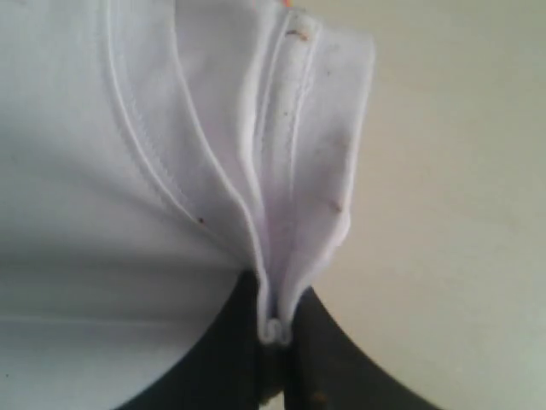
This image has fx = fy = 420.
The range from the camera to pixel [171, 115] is 15 centimeters.
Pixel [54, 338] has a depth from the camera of 14 centimeters.
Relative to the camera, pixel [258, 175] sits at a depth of 14 centimeters.
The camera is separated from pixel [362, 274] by 16 centimeters.
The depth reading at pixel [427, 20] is 16 centimeters.
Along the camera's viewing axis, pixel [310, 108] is 15 centimeters out.
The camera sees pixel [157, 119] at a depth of 15 centimeters.
